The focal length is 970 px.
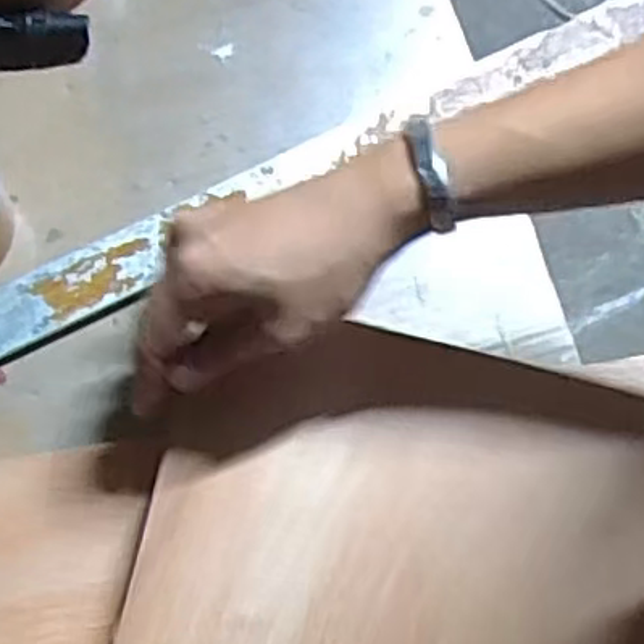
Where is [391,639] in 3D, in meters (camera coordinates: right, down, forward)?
(0.033, 0.153, 0.460)

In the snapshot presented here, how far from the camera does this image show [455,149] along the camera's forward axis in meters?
0.39

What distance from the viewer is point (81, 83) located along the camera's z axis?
56.5 cm

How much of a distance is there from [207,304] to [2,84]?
0.24 metres

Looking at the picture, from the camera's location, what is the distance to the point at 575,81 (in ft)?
1.28

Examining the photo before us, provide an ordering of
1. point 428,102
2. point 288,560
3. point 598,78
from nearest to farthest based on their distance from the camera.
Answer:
1. point 598,78
2. point 288,560
3. point 428,102

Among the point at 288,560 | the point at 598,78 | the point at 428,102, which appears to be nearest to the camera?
the point at 598,78

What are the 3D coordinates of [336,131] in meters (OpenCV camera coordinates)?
(0.007, -0.107, 0.558)

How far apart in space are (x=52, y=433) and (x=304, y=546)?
5.98 inches

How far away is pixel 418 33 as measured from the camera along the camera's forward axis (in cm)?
58.7

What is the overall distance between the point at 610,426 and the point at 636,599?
0.278 feet

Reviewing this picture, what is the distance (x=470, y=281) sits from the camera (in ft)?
1.78

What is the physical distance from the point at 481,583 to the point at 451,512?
37 millimetres

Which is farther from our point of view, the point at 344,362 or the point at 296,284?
the point at 344,362

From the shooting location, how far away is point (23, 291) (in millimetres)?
519

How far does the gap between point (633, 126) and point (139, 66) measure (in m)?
0.30

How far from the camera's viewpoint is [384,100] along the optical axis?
56.7 cm

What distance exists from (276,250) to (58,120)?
0.743 feet

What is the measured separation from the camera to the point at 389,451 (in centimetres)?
47.8

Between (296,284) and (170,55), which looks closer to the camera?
(296,284)

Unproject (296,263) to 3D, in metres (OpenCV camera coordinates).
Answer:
(-0.011, -0.023, 0.396)

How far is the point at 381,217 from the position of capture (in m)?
0.40
